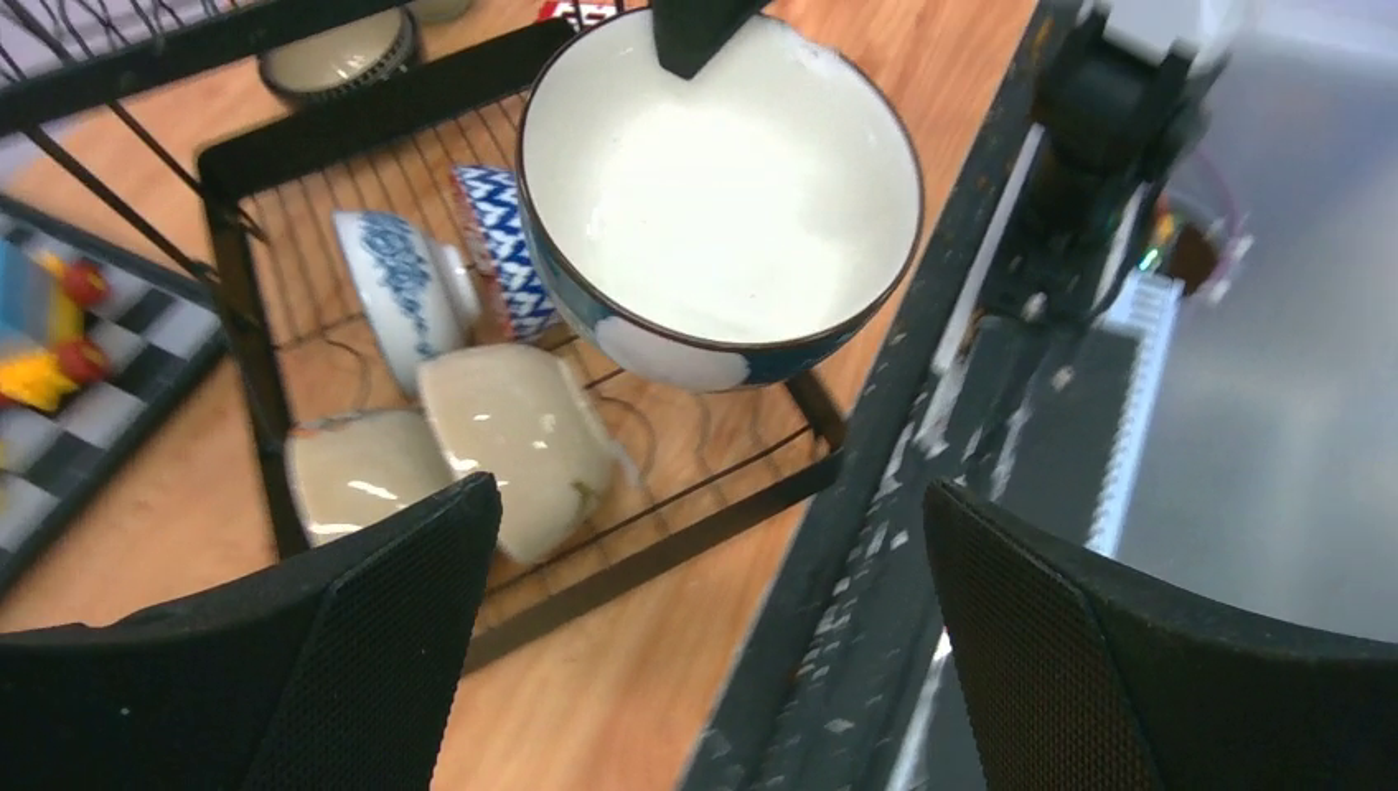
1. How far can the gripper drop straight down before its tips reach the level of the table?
The drop is 258 mm.
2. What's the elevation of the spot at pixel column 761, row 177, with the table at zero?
It's 222 mm up.
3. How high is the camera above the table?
It's 399 mm up.
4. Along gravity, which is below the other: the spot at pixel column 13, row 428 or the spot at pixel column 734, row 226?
It's the spot at pixel column 13, row 428.
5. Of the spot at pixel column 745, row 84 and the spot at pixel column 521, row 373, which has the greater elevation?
It's the spot at pixel column 745, row 84.
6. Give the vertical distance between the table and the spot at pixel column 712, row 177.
Its height is 223 mm.
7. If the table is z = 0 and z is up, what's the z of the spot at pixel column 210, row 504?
Its height is 0 mm.
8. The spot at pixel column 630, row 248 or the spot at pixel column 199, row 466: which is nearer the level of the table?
The spot at pixel column 199, row 466 is lower.
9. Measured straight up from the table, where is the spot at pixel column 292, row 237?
Its height is 19 mm.
